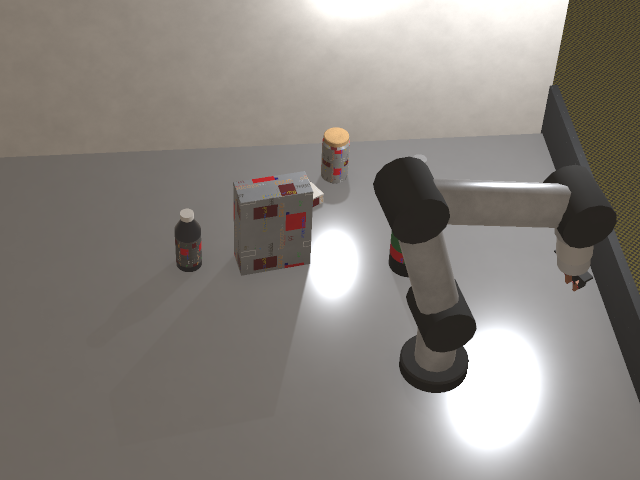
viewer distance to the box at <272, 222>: 2.9 m
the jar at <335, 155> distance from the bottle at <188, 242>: 0.4 m
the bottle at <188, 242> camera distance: 2.9 m
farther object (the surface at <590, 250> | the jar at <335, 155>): The jar at <335, 155>
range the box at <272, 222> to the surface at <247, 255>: 0.1 m
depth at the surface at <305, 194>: 2.9 m
